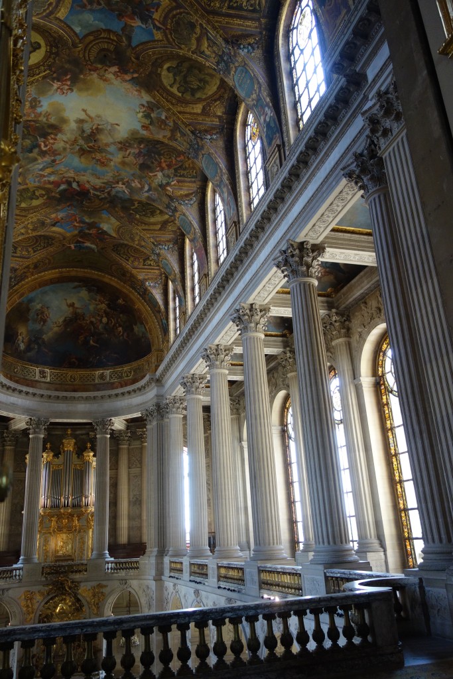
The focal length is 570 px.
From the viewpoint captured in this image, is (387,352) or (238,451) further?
(238,451)

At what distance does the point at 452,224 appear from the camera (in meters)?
3.88

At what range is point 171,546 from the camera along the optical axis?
2267 centimetres

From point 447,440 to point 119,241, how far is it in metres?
20.4

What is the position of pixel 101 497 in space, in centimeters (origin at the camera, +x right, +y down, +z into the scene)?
(-582, 734, 2638)

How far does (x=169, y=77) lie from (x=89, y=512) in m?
20.3

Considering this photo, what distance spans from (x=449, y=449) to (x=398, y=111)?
481 centimetres

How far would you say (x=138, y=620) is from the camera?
5.05 meters

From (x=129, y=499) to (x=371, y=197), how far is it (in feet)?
78.7

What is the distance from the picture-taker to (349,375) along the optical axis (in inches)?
658

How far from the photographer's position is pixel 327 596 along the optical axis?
5570 mm

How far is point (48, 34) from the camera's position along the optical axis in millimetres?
15117

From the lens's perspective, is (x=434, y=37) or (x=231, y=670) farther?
(x=231, y=670)

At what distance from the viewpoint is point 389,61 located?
27.8 ft

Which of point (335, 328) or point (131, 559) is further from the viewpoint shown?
point (131, 559)

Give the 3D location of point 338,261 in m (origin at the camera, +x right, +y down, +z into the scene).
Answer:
(2.73, -1.90, 13.84)

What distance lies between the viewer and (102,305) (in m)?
28.8

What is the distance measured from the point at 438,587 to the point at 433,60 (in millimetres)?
5672

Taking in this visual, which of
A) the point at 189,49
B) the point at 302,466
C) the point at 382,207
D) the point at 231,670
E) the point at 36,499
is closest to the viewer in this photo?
the point at 231,670

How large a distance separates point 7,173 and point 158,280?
2280 centimetres

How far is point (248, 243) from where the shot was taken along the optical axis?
1488 centimetres

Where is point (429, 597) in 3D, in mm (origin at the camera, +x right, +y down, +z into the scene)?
(2438, 3103, 6824)

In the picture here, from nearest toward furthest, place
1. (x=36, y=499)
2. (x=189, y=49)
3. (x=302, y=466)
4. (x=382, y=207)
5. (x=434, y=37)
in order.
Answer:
1. (x=434, y=37)
2. (x=382, y=207)
3. (x=189, y=49)
4. (x=302, y=466)
5. (x=36, y=499)
